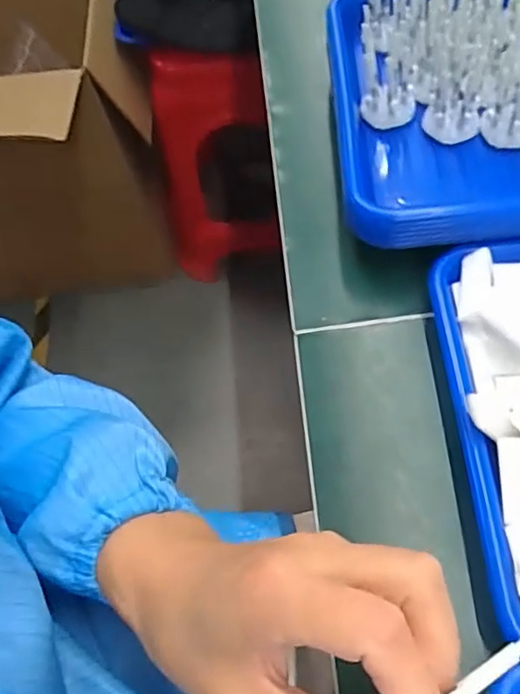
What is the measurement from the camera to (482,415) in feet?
1.037

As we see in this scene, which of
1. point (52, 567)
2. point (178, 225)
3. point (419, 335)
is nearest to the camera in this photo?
point (52, 567)

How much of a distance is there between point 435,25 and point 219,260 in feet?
2.981

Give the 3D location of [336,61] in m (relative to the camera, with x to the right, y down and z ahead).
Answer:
(0.063, -0.221, 0.483)

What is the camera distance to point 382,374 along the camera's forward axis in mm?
373

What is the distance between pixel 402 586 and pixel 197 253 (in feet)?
3.816

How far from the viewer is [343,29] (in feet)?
1.552

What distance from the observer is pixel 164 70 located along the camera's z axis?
1.026 metres

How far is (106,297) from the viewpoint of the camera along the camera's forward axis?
1.381 meters

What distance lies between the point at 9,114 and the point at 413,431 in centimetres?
72.0

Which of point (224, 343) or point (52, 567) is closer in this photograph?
point (52, 567)

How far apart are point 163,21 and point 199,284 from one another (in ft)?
1.630

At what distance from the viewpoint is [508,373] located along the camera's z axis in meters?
0.324

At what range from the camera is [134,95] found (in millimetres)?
1124

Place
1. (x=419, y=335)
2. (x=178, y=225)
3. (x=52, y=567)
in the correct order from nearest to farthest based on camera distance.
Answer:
(x=52, y=567) < (x=419, y=335) < (x=178, y=225)

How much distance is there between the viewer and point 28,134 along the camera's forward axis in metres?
0.833

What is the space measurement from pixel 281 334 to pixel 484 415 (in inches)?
39.68

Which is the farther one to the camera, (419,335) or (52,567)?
(419,335)

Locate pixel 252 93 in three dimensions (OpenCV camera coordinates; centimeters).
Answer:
(-0.4, -40.2, 100.7)

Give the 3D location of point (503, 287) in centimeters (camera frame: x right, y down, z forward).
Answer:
(15.4, -3.7, 37.0)

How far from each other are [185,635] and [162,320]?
118.3 cm

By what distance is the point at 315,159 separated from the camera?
20.32 inches
